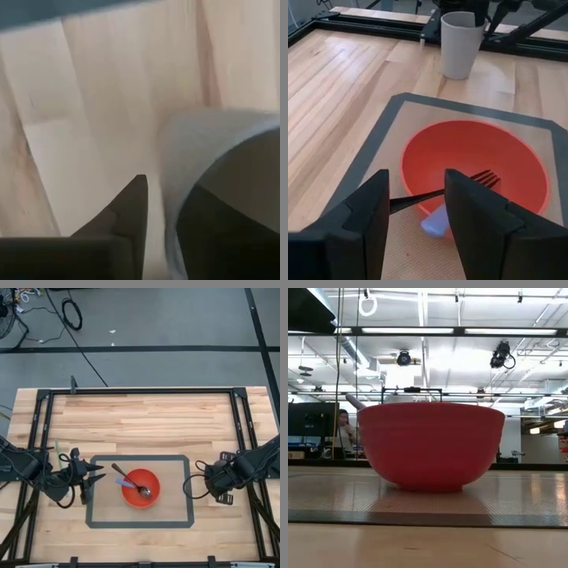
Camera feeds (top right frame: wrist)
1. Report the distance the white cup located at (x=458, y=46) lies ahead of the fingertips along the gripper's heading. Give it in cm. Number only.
40.1
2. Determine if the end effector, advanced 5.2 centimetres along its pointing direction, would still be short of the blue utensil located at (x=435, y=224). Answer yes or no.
yes
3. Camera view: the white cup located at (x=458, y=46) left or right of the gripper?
right
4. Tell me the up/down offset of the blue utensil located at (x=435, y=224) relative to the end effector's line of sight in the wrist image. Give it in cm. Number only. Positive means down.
+7.5
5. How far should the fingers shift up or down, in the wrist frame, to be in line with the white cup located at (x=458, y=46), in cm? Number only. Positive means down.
-5.1
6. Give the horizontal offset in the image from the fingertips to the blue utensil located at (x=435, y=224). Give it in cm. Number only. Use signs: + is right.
+2.1
